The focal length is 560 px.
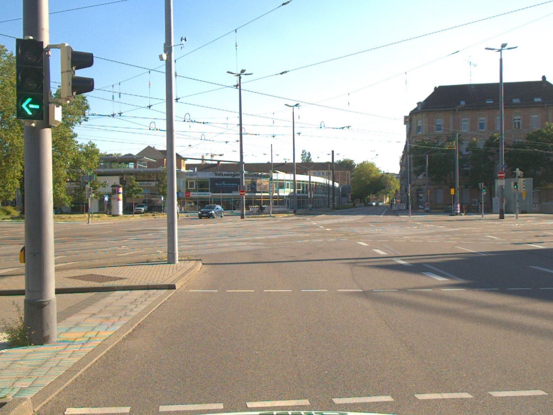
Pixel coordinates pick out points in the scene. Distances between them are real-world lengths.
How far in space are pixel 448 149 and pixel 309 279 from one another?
72.0 meters

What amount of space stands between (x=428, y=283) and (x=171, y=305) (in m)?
5.66

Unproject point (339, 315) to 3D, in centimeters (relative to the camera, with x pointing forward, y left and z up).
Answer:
(792, -89, -146)

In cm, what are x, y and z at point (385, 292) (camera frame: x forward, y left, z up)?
(1043, -203, -150)

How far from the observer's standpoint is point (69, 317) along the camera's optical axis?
7.68 meters

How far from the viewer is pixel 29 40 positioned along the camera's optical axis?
5791 mm

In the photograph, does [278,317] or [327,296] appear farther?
[327,296]

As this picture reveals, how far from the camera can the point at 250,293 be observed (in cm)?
1001

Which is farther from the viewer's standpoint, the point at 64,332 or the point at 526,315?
the point at 526,315

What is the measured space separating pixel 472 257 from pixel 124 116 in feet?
53.5

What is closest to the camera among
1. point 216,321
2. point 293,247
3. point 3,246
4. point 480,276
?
point 216,321

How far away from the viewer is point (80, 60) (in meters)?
6.10

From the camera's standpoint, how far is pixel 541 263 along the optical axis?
15.6m

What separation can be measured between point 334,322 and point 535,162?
7846 cm

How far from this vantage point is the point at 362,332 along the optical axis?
274 inches

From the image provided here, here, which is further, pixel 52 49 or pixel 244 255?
pixel 244 255

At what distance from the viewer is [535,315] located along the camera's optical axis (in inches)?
323

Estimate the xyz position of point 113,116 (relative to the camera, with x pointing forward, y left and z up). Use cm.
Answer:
(2520, 739, 393)

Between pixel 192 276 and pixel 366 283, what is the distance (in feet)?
12.1

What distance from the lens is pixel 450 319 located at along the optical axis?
7854 mm

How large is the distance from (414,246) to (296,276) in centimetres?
954

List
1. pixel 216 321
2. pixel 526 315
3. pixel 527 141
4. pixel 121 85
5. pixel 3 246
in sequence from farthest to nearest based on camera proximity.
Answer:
pixel 527 141, pixel 121 85, pixel 3 246, pixel 526 315, pixel 216 321

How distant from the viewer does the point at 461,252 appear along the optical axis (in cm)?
1864
